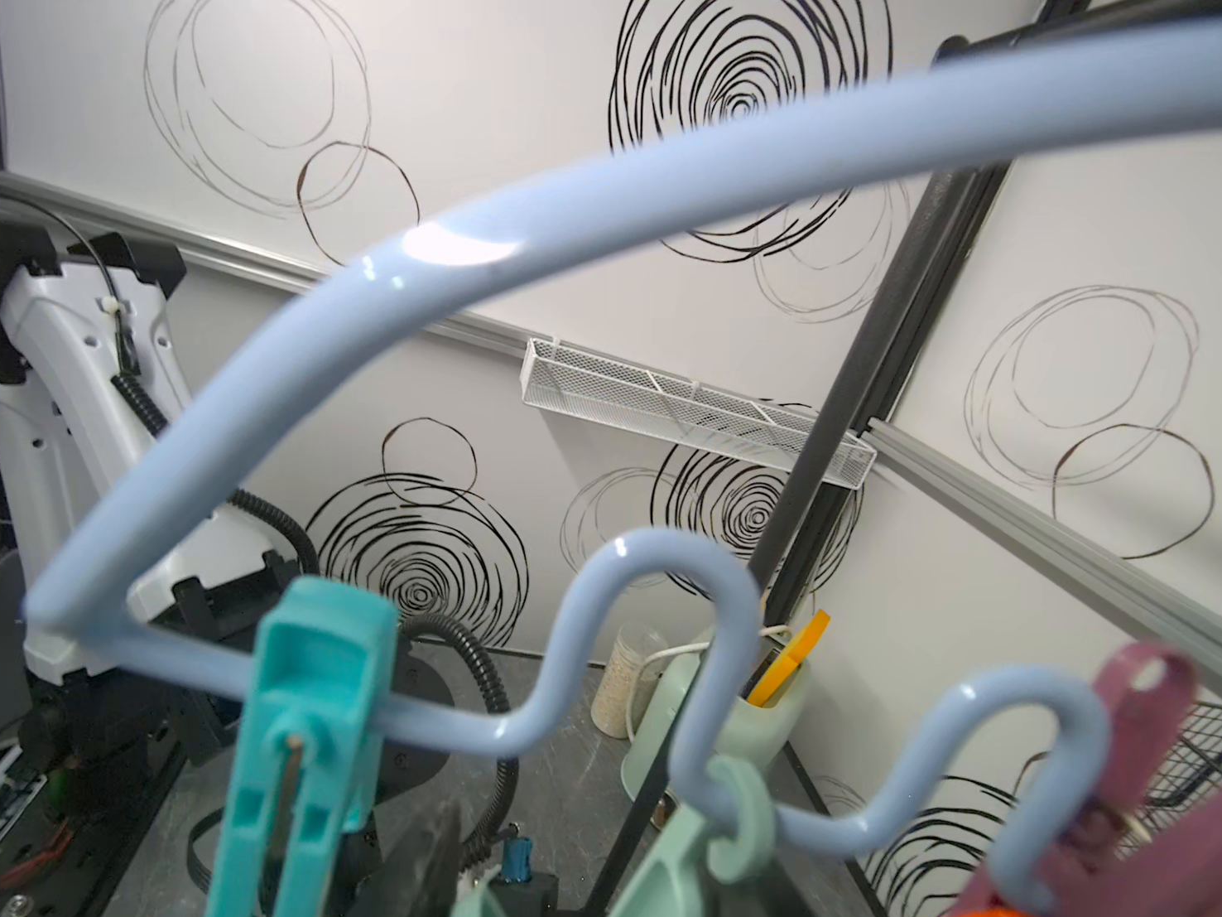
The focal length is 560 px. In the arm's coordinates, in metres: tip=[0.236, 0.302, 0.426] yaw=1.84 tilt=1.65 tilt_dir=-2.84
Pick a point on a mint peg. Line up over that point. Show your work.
Mint peg: pixel (645, 895)
Going straight down, the gripper lands at: (584, 811)
Offset right in the image ≈ 0.013 m
Offset up in the image ≈ -0.007 m
Image right, in the arm's axes = (cos(yaw), sin(yaw)) = (cos(1.84), sin(1.84)) = (-0.266, 0.964)
Image up, in the arm's axes = (-sin(yaw), cos(yaw)) = (-0.964, -0.266)
Move = offset right * image right + offset up * image up = 0.013 * (-0.266, 0.964) + (-0.007) * (-0.964, -0.266) = (0.003, 0.014) m
New position = tip + move = (0.236, 0.302) + (0.003, 0.014) = (0.239, 0.316) m
Distance to move = sqrt(0.003^2 + 0.014^2) = 0.014 m
Lined up to begin with (within 0.02 m)? 0.014 < 0.02, so yes
